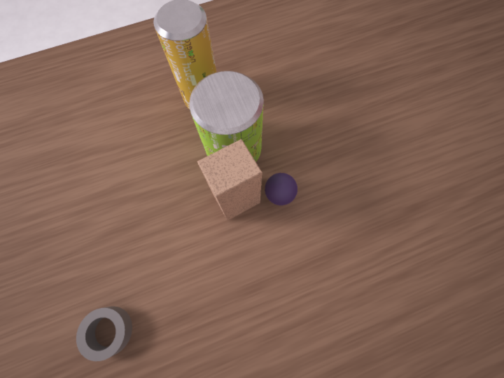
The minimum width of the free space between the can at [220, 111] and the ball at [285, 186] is 0.031 m.
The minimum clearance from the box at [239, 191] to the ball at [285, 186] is 0.008 m.
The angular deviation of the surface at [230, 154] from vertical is 90 deg.
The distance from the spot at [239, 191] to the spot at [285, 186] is 0.073 m.
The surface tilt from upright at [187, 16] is 90 deg.
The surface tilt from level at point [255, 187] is 90 deg.
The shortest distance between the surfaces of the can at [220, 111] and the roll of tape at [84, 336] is 0.199 m.
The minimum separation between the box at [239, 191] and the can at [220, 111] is 0.008 m.
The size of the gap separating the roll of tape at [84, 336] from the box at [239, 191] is 0.153 m.
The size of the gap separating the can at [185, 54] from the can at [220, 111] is 0.028 m.
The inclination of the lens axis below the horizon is 72 deg.
